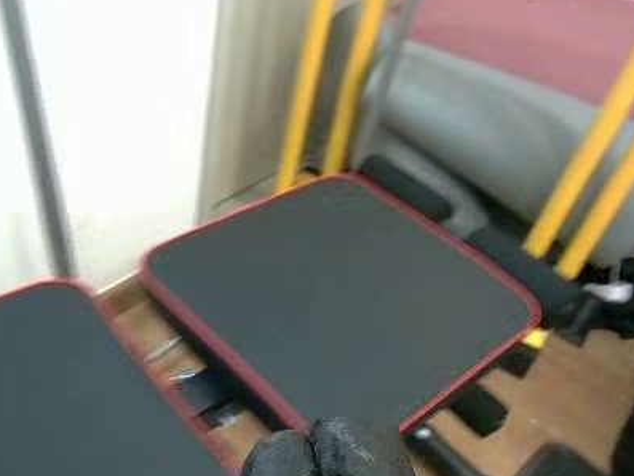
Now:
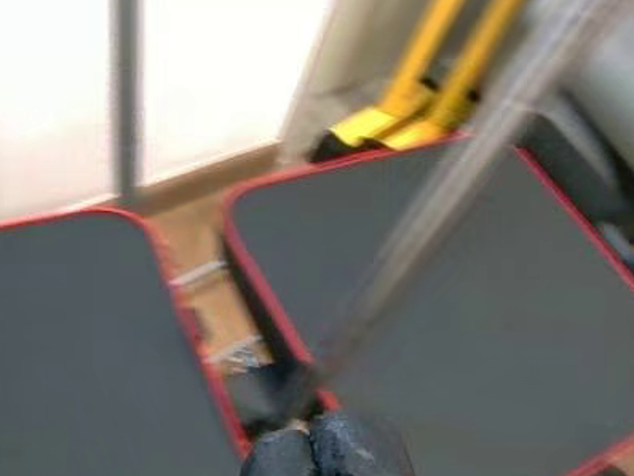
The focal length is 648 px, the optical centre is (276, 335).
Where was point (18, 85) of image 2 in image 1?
out of view
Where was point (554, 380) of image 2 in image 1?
[420, 325]
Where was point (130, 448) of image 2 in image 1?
[94, 425]
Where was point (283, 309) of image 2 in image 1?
[195, 317]
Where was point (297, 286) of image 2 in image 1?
[203, 300]
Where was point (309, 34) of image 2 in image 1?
[194, 150]
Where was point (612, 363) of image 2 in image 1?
[464, 306]
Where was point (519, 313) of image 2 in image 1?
[382, 286]
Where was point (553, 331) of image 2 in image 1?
[412, 293]
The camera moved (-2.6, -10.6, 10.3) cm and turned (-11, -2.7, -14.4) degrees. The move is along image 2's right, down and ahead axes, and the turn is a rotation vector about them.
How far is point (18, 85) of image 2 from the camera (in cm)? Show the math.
Same point in image 1: out of view, so can't triangulate
Depth ≈ 67.3 cm
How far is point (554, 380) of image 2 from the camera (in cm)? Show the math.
Same point in image 1: (420, 325)
Lens distortion: small
With the camera's turn undone = (420, 325) rotated by (11, 2.7, 14.4) degrees = (469, 241)
Disparity in y = 241 - 380 = -139 px
Pixels from centre = 241 - 335 = -94 px
Depth = (focal length · move down - pixels from centre · move ahead) / disparity = (648 · (-10.6) - (-94) · 10.3) / (-139) = (-6868.8 - (-968.2)) / (-139) = -5900.6 / (-139) = 42.5 cm
